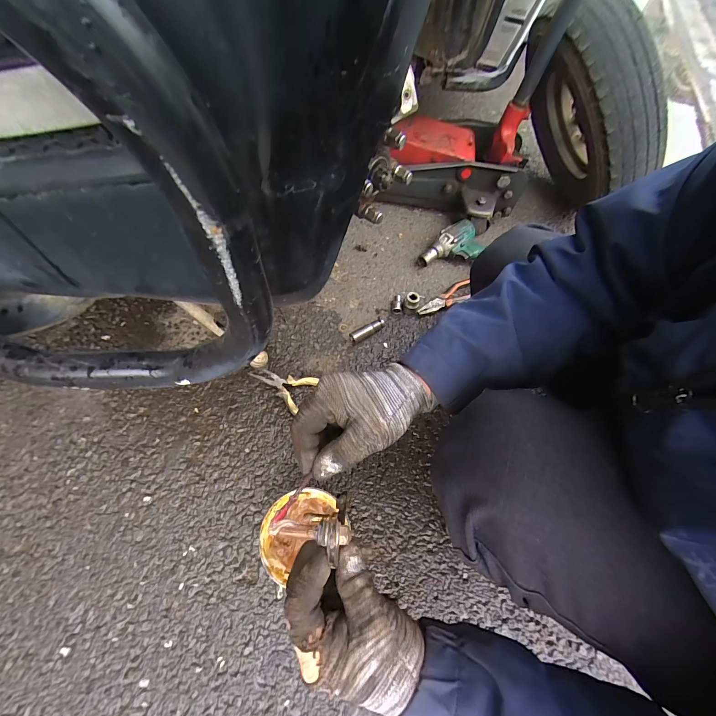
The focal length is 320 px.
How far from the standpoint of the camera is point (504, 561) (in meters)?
0.221

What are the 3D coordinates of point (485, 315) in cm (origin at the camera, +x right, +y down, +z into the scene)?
(11.7, -3.9, 29.5)

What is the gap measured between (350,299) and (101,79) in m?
0.653

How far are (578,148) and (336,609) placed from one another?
120.5 cm

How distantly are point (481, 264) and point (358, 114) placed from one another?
34.0 centimetres

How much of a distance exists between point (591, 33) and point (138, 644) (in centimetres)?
124.9

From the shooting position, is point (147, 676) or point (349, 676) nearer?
point (349, 676)

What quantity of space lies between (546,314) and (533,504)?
0.540ft

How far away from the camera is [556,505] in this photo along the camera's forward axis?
0.661ft

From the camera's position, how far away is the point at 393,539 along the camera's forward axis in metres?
0.527

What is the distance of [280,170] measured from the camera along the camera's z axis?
0.547 feet

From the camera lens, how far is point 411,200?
896mm

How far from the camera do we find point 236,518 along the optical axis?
52.2 centimetres

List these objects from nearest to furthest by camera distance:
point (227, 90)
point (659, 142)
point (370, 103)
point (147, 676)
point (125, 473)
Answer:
point (227, 90) → point (370, 103) → point (147, 676) → point (125, 473) → point (659, 142)

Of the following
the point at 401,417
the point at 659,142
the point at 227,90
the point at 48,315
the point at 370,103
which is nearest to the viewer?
the point at 227,90

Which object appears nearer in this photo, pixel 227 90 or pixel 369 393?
pixel 227 90

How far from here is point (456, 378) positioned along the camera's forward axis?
0.284m

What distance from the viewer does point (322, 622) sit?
0.226m

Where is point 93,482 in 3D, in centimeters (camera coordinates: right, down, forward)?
(-44.0, 20.6, 53.3)

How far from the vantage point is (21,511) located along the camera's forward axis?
50.8cm

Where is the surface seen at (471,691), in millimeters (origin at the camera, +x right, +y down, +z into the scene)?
(78, 229, 220)

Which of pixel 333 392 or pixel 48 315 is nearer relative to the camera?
pixel 333 392

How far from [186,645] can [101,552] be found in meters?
0.187
